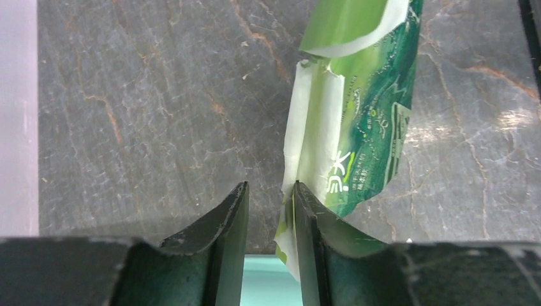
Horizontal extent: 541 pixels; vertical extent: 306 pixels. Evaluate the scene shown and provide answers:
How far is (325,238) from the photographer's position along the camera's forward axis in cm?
7.5

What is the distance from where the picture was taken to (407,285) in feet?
0.10

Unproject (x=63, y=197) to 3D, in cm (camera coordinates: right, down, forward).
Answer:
(-33.9, 7.1, 43.8)

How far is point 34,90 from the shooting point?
0.47m

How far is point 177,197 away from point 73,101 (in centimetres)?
25.3

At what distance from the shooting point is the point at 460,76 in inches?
12.20

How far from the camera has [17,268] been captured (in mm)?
31

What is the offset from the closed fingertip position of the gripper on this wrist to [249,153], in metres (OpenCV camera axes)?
(-0.032, -0.019, 0.216)

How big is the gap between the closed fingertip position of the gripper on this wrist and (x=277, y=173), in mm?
204

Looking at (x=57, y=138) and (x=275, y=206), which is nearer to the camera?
(x=275, y=206)

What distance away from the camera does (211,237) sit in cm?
7.6

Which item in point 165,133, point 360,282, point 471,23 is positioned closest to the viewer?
point 360,282

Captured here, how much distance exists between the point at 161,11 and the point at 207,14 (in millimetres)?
81

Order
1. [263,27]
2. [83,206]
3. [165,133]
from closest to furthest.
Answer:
[263,27], [165,133], [83,206]

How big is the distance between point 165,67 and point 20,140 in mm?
283

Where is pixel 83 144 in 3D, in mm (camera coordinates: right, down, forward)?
(-306, -15, 437)

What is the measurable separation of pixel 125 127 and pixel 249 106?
20.2 centimetres

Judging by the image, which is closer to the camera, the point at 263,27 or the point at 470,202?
the point at 470,202

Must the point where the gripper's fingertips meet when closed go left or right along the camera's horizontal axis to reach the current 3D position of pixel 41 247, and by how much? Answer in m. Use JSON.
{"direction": "left", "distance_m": 0.027}

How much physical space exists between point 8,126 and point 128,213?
25.3 cm

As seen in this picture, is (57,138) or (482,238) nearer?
(482,238)

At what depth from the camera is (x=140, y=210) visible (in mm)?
400

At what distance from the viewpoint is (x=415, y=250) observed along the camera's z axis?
0.108 ft

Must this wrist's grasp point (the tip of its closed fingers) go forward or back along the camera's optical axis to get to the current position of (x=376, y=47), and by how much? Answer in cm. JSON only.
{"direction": "forward", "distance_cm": 3.2}

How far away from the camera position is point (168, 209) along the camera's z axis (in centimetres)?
38.9

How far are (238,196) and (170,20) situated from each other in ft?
1.30

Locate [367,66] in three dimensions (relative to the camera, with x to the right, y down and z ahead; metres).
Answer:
(0.062, -0.058, 0.183)
